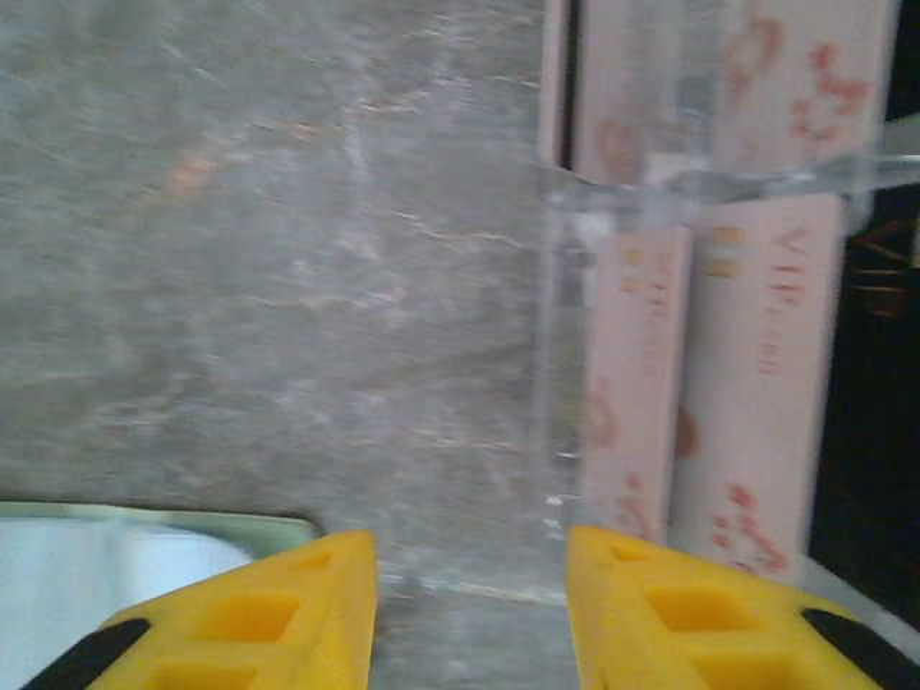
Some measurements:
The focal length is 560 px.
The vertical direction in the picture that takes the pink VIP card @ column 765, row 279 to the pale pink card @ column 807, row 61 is up.
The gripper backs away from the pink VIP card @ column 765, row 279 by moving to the left.
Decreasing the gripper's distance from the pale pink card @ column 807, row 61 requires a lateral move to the right.
